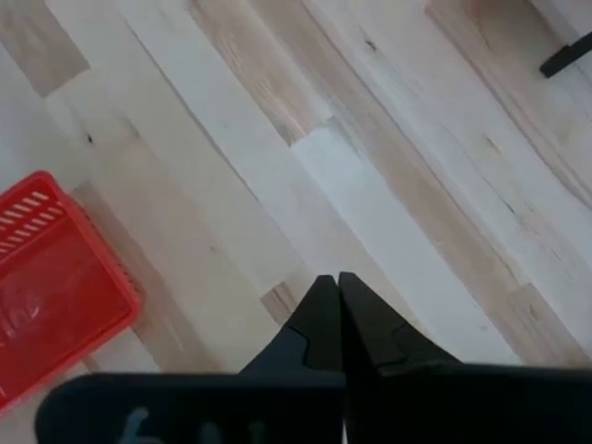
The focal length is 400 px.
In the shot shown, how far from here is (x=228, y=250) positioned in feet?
1.002

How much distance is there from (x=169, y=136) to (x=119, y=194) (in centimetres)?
5.9

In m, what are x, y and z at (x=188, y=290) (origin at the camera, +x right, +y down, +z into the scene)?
(-0.082, 0.052, 0.302)

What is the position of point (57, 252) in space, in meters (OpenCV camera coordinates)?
(-0.182, 0.023, 0.301)

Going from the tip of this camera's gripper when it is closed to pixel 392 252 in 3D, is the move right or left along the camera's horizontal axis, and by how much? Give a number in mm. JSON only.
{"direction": "right", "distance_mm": 65}

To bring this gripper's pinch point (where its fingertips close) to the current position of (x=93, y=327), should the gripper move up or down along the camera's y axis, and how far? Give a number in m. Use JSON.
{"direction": "down", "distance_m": 0.061}

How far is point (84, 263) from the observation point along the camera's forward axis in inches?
11.86

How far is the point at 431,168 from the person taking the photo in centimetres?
31.4

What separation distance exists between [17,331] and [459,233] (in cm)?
34.4

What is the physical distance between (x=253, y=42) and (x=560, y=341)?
0.334 metres

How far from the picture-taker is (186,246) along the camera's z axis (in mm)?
305

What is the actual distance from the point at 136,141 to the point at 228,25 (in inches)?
4.66

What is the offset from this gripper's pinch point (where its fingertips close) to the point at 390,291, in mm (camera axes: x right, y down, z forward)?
(62, 34, 197)

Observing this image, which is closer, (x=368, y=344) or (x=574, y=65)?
(x=368, y=344)

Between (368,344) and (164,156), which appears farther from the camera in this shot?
(164,156)

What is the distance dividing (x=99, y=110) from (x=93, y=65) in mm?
37

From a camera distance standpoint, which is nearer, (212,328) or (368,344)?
(368,344)

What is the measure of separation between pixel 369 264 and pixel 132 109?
220mm

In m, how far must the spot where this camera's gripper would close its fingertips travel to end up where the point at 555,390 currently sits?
0.076

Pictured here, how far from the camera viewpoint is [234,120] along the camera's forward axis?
0.313 metres

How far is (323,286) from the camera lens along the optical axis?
96 mm

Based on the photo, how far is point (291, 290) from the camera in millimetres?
304

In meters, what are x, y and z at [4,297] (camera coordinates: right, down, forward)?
(-0.221, 0.057, 0.298)

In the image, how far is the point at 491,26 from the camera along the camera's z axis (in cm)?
32.4

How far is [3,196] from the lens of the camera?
0.810 ft
